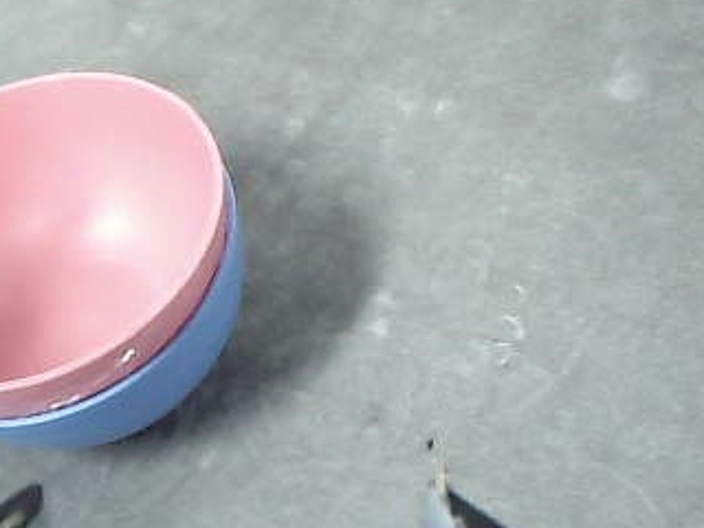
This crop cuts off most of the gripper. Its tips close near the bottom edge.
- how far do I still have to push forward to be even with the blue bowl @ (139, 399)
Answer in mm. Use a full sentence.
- The along-axis distance from the fingertips to the blue bowl @ (139, 399) works out to 196 millimeters.
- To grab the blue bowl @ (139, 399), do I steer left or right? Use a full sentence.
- To reach the blue bowl @ (139, 399), the hand has to go left.
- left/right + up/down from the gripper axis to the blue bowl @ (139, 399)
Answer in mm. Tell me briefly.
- Move 33 millimeters left and 78 millimeters down.
